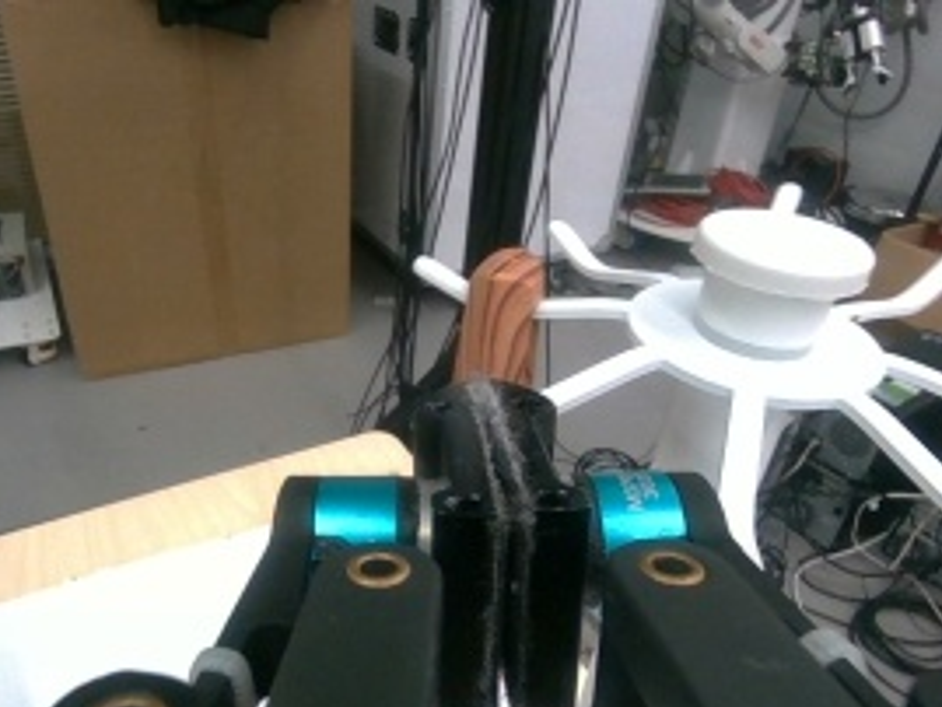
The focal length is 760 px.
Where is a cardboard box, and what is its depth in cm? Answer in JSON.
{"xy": [180, 173], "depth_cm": 173.4}
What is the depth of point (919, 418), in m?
1.37
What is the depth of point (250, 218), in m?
1.87
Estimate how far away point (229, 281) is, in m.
1.94
